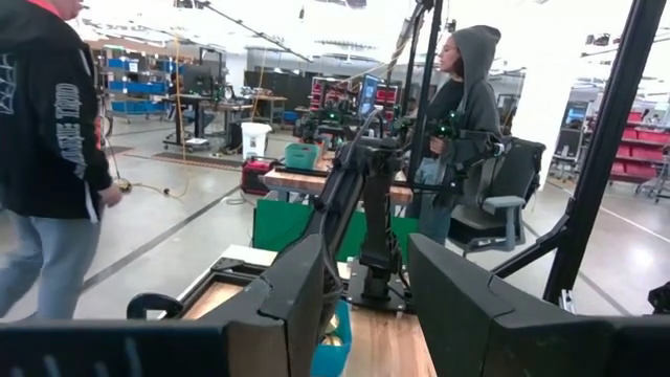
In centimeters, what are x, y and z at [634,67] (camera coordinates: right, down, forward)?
(49.8, -20.7, 56.1)

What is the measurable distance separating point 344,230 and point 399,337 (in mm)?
354

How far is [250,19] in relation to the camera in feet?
16.59

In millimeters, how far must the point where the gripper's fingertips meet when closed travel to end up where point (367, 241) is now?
572

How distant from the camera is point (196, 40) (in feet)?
17.13

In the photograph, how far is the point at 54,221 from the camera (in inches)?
42.81

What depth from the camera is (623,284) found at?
9.237 ft

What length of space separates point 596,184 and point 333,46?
4.99 meters

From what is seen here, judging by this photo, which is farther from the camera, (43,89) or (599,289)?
(599,289)

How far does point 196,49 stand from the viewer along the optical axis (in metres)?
5.26

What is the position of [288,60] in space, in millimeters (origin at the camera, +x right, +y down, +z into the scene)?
(-760, -2040, 5271)

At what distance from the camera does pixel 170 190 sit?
402.4 cm

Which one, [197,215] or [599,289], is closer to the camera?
[599,289]

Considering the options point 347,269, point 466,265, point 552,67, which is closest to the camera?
point 466,265

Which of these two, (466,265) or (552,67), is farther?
(552,67)

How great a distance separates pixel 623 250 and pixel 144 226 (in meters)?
4.78

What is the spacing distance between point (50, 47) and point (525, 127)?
521.8 centimetres

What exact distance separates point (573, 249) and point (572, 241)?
0.02 meters

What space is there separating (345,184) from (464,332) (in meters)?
0.37

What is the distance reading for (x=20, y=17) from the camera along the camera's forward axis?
0.93 m

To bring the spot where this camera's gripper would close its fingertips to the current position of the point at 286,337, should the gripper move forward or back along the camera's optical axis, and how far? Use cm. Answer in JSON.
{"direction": "back", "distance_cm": 5.2}

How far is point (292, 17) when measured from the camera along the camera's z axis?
4.98 meters

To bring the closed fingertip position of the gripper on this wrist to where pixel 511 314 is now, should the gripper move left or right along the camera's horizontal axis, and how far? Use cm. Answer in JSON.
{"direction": "right", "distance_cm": 2.0}

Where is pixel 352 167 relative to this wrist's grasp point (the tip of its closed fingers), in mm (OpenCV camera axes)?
(10, -51, 337)

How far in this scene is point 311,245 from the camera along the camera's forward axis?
0.10m

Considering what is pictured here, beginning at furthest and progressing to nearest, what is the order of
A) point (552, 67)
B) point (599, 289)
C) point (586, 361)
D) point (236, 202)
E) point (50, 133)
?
point (552, 67)
point (236, 202)
point (599, 289)
point (50, 133)
point (586, 361)

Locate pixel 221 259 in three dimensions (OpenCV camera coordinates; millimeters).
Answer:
(-285, 168, 834)
